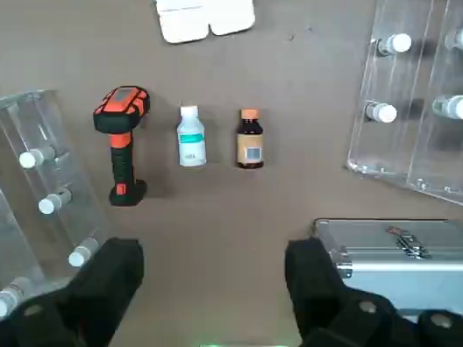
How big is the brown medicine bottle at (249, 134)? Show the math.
Actual size: about 9.8 cm
Opposite edges: (249, 108), (250, 168)
Size in pixels = sqrt((250 - 249)^2 + (168 - 108)^2) = 60 px
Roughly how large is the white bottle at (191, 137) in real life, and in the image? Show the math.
Actual size: about 9.8 cm
Opposite edges: (189, 106), (193, 166)
Size in pixels = sqrt((193 - 189)^2 + (166 - 106)^2) = 60 px
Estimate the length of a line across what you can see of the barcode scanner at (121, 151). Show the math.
Actual size: about 19.4 cm
Opposite edges: (121, 87), (121, 205)
Size in pixels = 205 - 87 = 118 px
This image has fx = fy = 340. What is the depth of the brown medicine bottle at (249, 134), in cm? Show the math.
Distance from the camera = focal length * actual size / size in pixels = 340 * 9.8 / 60 = 55.5 cm
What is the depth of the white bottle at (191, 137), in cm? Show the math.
Distance from the camera = focal length * actual size / size in pixels = 340 * 9.8 / 60 = 55.5 cm
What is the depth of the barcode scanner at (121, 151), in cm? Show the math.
Distance from the camera = focal length * actual size / size in pixels = 340 * 19.4 / 118 = 55.9 cm
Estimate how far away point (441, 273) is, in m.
0.460
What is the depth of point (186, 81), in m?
0.580
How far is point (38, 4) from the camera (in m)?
0.564
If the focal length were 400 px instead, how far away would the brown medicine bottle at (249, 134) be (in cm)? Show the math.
Distance from the camera = focal length * actual size / size in pixels = 400 * 9.8 / 60 = 65.3 cm
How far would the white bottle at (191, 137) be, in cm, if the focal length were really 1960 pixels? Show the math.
Distance from the camera = focal length * actual size / size in pixels = 1960 * 9.8 / 60 = 320.1 cm
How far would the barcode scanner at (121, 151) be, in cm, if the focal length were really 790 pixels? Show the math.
Distance from the camera = focal length * actual size / size in pixels = 790 * 19.4 / 118 = 129.9 cm
